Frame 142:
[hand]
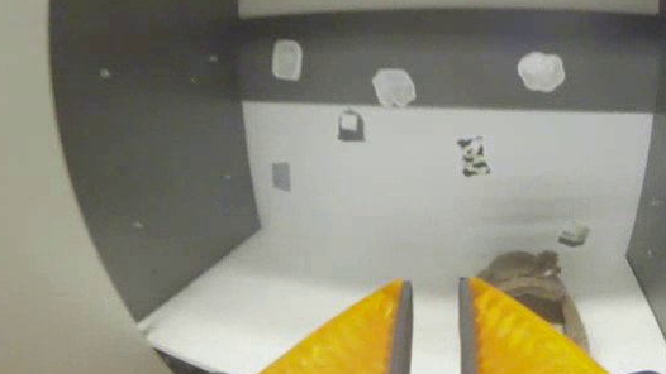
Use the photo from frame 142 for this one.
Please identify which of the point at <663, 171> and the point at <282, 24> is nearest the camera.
Going with the point at <663, 171>.
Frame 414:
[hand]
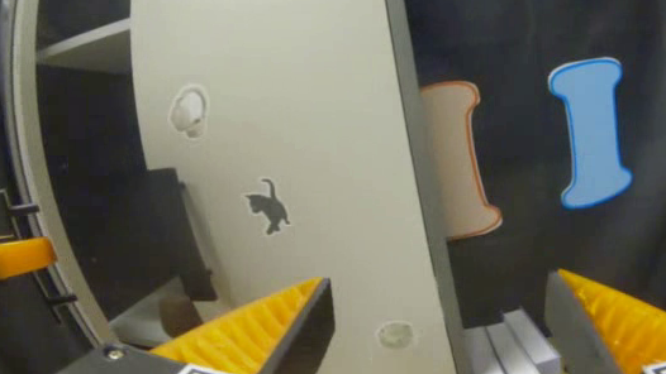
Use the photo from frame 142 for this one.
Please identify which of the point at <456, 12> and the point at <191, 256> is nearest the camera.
That would be the point at <456, 12>.
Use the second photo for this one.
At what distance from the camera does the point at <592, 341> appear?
Depth: 9.2 cm.
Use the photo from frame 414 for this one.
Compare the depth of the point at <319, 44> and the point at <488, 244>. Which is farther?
The point at <488, 244> is further.
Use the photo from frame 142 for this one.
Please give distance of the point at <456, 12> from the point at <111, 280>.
Somewhere around 46.3 cm.
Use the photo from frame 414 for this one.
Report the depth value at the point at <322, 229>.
Its depth is about 39.2 cm.
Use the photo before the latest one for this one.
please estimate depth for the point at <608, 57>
Close to 32.8 cm.
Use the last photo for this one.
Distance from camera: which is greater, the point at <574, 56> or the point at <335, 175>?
Farther: the point at <574, 56>
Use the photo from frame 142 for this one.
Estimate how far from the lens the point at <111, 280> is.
About 33.8 cm.
